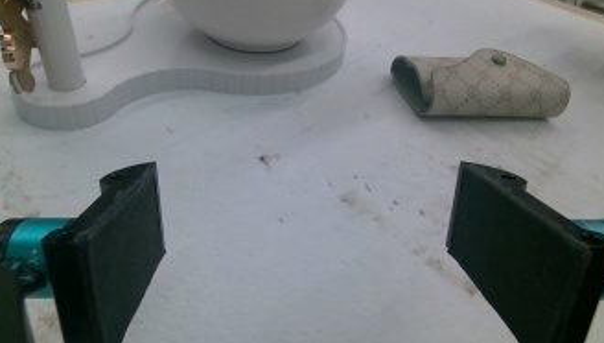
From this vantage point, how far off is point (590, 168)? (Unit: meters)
Its depth is about 0.270m.
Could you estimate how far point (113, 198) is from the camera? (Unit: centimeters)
About 8.1cm.
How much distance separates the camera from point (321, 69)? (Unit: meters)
Somewhere near 0.289m.
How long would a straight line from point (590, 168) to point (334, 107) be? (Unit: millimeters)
My estimate is 169mm.
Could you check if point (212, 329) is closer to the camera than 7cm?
no
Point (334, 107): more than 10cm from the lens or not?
yes
